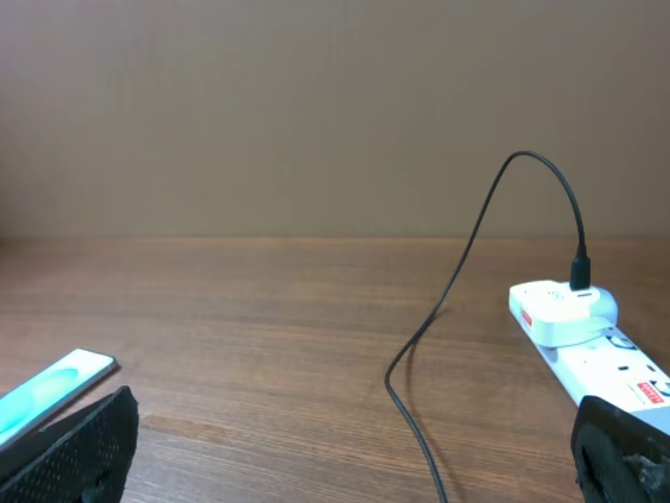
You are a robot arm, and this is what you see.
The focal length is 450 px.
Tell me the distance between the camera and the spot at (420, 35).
20.6 inches
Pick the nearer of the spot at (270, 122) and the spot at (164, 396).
the spot at (164, 396)
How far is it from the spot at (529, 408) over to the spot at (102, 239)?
30.9 inches
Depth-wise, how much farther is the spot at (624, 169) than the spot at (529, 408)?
7.4 inches
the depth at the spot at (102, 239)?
33.4 inches
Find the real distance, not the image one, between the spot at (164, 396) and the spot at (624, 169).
21.6 inches
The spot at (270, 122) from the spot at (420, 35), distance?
9.3 inches
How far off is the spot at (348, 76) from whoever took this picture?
22.6 inches
